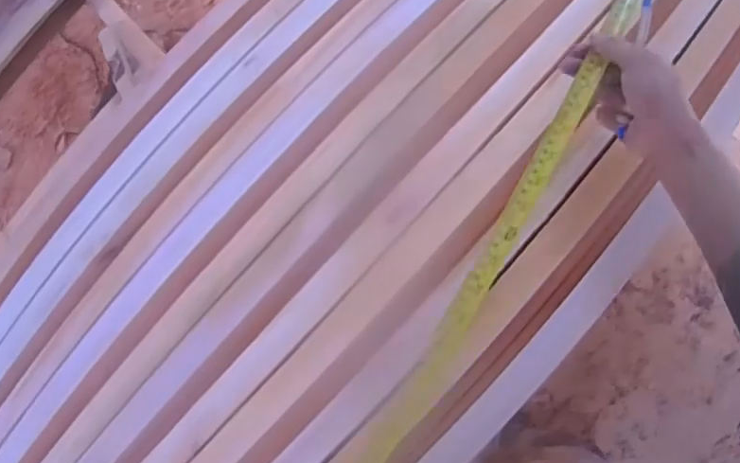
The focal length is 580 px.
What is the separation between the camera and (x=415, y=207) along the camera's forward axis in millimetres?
544

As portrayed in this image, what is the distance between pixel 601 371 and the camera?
1.334m

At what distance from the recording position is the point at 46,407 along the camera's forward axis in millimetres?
580

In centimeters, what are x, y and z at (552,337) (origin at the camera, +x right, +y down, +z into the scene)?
(16.0, 9.5, 49.2)

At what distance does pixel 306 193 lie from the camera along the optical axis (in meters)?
0.576

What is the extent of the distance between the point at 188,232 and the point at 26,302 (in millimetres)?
247

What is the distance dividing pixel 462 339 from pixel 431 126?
0.686 feet

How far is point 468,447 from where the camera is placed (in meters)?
0.487

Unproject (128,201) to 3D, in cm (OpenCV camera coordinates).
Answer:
(-27.2, -3.0, 61.4)

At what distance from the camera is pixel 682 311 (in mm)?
1266

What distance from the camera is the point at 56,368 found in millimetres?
588

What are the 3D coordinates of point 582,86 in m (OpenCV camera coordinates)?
(0.184, -0.124, 0.469)

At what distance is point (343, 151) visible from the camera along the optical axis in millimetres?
578

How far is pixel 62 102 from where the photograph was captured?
1.822m
